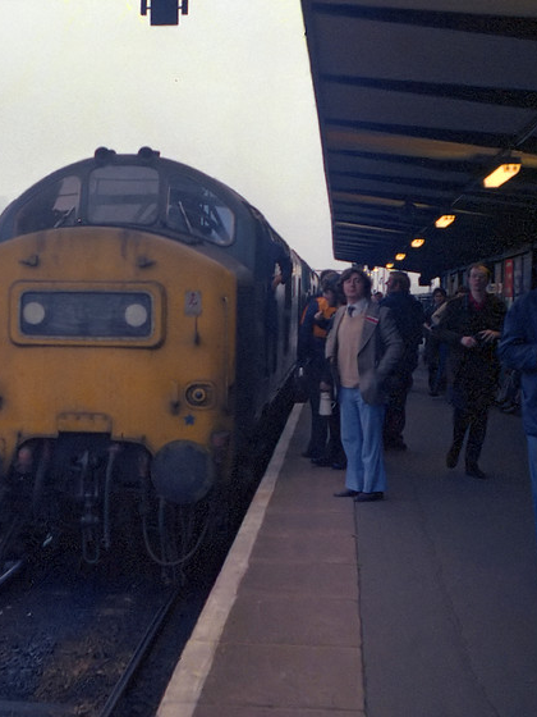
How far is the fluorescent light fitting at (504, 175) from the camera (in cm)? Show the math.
Edges: (484, 188), (518, 162)
Real size ≈ 44.7 cm
Size in the image = √((518 − 484)² + (188 − 162)²) = 43 px
Focal length ≈ 940 px
Depth = focal length × real size ÷ size in the image = 940 × 44.7 ÷ 43 = 977.2 cm
